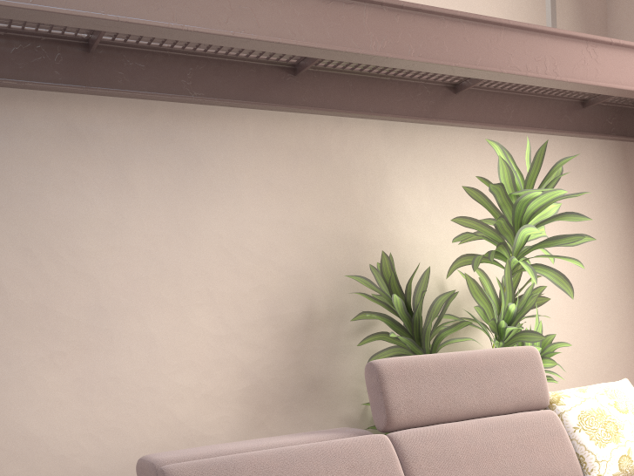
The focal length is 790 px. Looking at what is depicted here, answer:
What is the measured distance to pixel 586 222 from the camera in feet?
14.9

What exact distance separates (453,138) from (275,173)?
100cm

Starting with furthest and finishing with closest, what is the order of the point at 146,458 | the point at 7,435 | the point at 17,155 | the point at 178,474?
the point at 17,155 > the point at 7,435 > the point at 146,458 > the point at 178,474

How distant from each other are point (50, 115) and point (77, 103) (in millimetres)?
120

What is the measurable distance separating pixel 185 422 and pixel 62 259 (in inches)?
31.6

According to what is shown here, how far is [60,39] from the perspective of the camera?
336 cm

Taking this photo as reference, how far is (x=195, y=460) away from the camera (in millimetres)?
2375

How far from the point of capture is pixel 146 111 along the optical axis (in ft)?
11.4

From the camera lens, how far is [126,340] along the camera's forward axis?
3.29 meters

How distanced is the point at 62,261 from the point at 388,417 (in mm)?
1433

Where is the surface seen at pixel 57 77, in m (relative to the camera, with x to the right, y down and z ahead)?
(-0.97, -0.57, 3.34)

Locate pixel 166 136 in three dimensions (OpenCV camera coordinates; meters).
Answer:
(-0.61, -0.39, 3.51)

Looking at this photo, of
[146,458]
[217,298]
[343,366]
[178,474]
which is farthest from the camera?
[343,366]

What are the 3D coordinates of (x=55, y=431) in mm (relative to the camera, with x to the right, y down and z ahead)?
(-1034, 750, 3109)

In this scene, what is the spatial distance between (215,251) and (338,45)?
983 mm

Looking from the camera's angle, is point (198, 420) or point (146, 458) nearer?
point (146, 458)

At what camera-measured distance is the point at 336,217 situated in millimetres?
3812

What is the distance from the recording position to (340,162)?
3.86 m

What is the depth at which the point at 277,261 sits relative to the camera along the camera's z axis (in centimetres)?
364

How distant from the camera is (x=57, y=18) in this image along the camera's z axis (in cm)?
267

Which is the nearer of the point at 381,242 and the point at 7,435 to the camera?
the point at 7,435

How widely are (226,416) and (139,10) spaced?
1.58 m

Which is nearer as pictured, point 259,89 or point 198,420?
point 198,420
